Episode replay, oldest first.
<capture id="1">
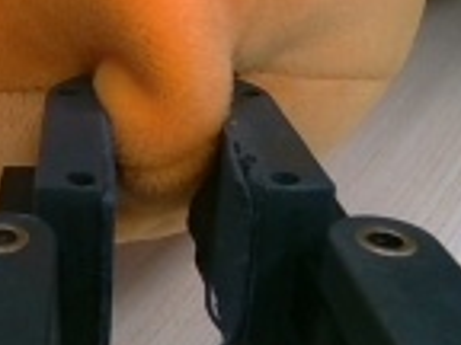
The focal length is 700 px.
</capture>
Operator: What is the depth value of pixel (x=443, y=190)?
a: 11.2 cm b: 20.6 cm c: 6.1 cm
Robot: b: 20.6 cm
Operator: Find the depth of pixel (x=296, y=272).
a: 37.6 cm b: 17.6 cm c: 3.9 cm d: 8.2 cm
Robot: d: 8.2 cm
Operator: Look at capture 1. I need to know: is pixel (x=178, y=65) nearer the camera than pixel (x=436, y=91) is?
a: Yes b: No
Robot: a: Yes
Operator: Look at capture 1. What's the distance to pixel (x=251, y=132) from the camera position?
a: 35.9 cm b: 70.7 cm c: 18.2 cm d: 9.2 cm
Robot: d: 9.2 cm
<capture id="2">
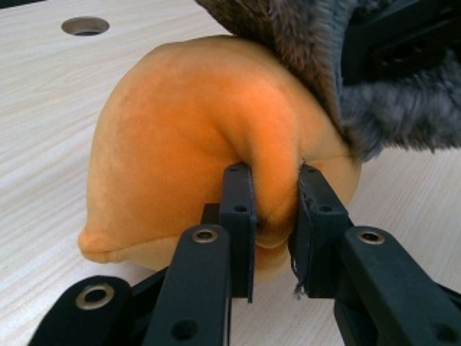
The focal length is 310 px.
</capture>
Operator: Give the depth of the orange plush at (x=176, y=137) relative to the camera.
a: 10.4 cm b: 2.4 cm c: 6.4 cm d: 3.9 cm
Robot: a: 10.4 cm
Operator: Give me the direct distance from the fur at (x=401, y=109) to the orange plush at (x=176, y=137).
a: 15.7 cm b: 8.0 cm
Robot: b: 8.0 cm
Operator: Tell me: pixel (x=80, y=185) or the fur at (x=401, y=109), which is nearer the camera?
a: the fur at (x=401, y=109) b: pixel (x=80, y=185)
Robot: a: the fur at (x=401, y=109)
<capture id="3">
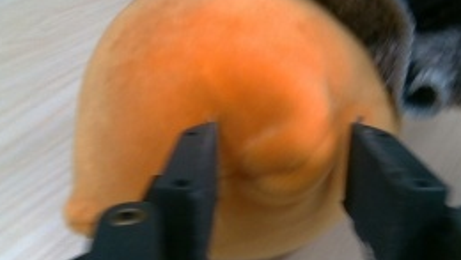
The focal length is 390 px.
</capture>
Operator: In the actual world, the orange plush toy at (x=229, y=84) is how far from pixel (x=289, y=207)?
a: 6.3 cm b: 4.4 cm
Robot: b: 4.4 cm
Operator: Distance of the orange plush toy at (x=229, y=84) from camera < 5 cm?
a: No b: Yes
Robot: a: No
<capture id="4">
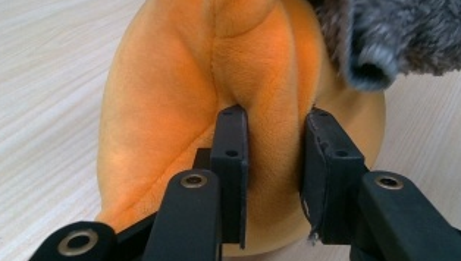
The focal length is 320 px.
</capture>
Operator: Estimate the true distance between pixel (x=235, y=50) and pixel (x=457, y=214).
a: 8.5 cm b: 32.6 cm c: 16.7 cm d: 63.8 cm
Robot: c: 16.7 cm
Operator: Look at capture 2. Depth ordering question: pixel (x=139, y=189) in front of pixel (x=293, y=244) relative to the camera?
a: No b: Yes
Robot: a: No
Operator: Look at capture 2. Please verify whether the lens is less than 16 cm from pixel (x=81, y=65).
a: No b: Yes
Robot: a: No
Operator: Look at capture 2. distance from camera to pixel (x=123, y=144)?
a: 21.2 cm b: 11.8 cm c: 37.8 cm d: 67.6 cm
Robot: b: 11.8 cm
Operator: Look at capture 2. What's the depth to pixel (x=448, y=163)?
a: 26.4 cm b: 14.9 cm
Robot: a: 26.4 cm
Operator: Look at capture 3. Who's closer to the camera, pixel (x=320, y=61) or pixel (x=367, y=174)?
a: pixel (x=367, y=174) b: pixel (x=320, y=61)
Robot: a: pixel (x=367, y=174)
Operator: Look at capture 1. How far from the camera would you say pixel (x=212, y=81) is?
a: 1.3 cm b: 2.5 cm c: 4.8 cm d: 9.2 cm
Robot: d: 9.2 cm
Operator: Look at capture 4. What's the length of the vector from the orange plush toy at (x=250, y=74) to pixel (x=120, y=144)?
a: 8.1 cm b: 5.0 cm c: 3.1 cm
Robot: b: 5.0 cm
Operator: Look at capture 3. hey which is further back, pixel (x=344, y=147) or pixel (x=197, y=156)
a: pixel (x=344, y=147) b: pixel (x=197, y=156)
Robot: a: pixel (x=344, y=147)
